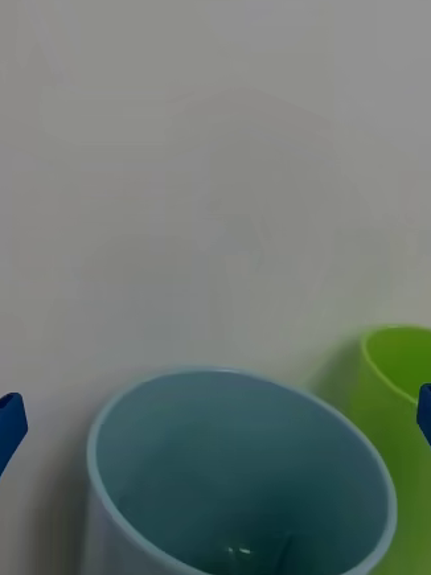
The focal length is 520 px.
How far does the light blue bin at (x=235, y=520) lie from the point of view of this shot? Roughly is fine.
approximately 395 millimetres

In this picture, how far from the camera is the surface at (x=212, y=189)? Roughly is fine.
approximately 313 millimetres

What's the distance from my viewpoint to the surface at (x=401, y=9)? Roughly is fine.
approximately 335 millimetres

